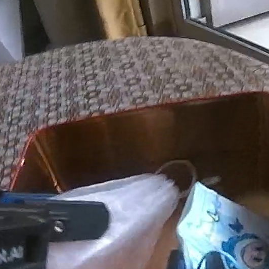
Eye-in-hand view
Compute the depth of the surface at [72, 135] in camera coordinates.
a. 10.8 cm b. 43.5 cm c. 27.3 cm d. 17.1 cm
c. 27.3 cm
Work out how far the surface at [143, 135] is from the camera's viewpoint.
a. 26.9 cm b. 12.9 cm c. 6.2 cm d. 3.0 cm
a. 26.9 cm
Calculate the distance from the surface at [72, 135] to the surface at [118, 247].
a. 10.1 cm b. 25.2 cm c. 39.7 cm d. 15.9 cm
a. 10.1 cm
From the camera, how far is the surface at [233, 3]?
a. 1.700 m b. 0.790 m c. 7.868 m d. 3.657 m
a. 1.700 m
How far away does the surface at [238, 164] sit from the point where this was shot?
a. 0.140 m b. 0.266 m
b. 0.266 m
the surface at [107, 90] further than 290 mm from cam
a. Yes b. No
a. Yes
